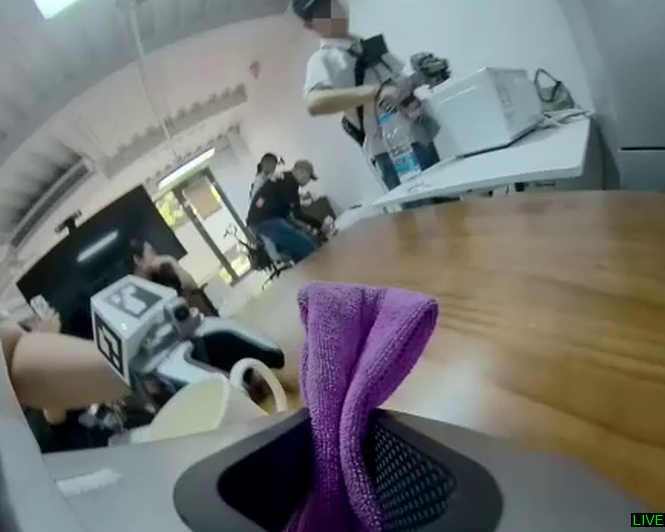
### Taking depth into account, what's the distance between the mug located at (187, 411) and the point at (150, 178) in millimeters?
5645

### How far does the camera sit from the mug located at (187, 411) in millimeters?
117

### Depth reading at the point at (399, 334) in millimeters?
88

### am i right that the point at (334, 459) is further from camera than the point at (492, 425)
No.

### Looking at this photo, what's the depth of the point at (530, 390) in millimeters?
105

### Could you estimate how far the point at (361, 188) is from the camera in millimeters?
2694

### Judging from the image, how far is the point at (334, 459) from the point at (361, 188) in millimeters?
2831

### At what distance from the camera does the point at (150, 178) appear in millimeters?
3990

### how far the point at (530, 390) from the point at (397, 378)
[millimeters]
107

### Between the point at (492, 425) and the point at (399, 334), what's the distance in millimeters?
100

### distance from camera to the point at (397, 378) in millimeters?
87

